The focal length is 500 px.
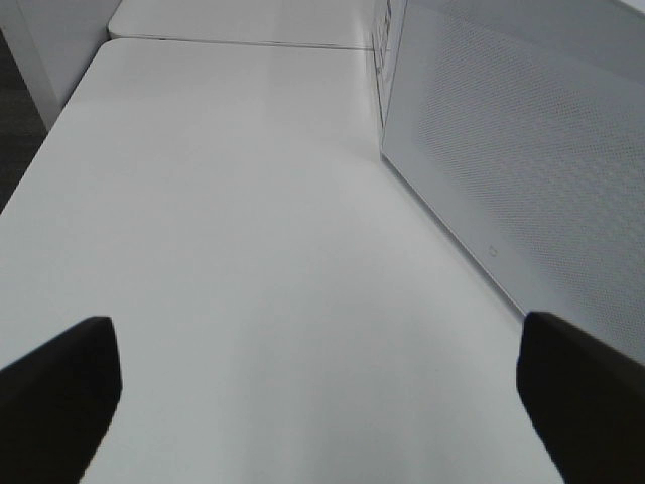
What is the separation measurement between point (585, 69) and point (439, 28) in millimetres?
141

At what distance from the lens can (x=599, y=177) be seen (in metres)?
0.31

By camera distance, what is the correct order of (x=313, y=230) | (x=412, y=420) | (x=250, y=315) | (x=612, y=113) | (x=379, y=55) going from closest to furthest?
(x=612, y=113) → (x=412, y=420) → (x=250, y=315) → (x=313, y=230) → (x=379, y=55)

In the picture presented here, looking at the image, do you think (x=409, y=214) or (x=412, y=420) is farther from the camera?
(x=409, y=214)

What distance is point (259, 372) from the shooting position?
37.0cm

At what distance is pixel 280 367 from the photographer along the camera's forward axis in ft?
1.22

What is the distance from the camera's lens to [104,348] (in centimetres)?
11.2

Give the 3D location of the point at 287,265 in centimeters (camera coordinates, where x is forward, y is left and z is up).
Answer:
(43.8, 2.9, -4.0)

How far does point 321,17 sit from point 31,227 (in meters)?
0.51

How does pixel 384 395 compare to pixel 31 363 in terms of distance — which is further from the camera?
pixel 384 395

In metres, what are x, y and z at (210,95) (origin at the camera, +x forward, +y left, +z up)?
(0.613, 0.136, 0.153)

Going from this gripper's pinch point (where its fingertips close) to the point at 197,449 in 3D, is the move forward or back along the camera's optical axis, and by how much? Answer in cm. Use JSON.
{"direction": "forward", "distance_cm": 21.1}

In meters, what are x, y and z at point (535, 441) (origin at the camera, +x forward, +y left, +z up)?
(0.343, -0.147, -0.151)

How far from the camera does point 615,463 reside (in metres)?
0.09

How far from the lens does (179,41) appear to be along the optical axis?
69.6 cm

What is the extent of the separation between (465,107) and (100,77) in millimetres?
464

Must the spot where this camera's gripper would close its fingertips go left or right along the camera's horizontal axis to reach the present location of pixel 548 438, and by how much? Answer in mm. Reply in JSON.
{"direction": "right", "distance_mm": 50}

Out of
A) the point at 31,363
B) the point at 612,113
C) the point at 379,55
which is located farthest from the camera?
the point at 379,55

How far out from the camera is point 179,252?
0.44 metres

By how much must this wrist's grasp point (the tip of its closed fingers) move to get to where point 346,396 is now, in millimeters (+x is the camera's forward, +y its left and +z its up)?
(239, -18, -96)

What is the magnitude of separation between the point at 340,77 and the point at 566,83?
375mm

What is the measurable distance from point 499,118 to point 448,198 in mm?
112

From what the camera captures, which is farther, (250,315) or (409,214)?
(409,214)

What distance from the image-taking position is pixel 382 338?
0.39 metres

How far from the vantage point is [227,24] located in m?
0.74

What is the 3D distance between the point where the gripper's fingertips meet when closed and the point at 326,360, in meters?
0.27

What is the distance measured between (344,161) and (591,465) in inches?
17.89
